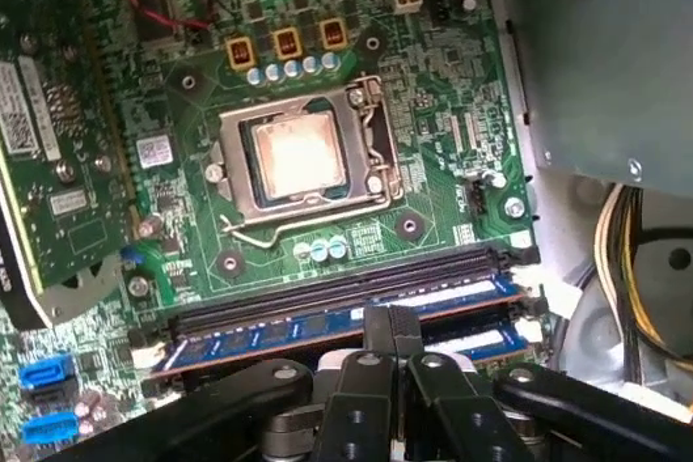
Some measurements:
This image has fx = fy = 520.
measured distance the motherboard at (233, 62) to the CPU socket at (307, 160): 47 mm.
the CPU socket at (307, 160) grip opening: 51 mm.
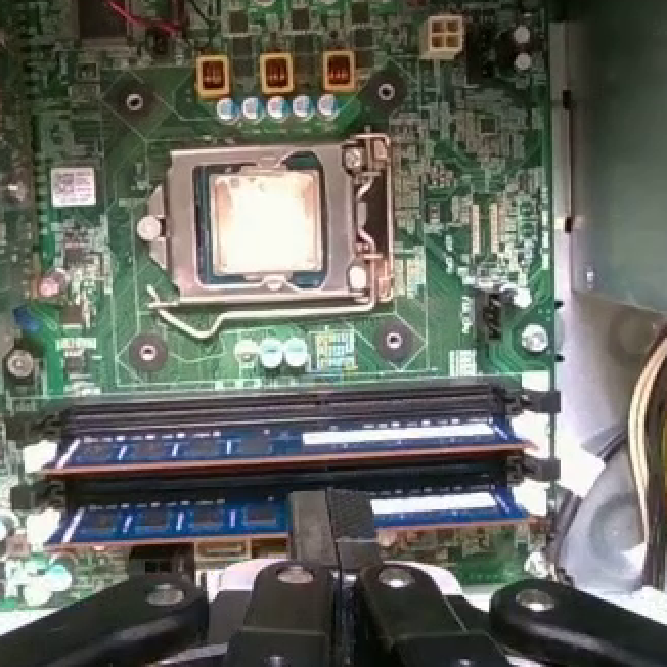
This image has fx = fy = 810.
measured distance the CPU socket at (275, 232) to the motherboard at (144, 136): 49 mm.
